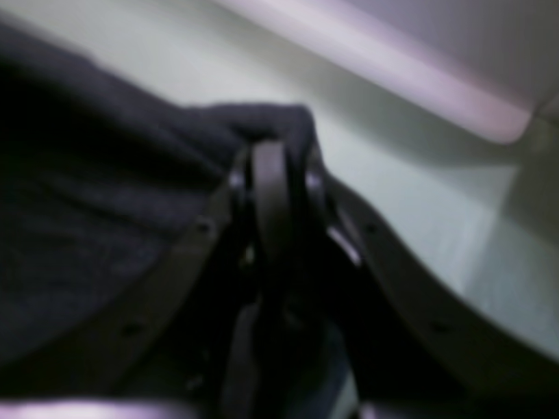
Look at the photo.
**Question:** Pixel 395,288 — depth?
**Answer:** approx. 6.6 cm

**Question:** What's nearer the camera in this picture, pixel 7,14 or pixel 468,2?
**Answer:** pixel 468,2

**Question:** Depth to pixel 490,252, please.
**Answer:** approx. 33.5 cm

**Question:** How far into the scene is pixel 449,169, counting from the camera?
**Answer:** approx. 36.3 cm

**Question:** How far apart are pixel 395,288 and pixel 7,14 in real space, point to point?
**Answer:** approx. 53.7 cm

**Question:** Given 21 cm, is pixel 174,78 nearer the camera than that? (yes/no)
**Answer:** no

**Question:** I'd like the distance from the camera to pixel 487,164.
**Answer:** approx. 36.7 cm

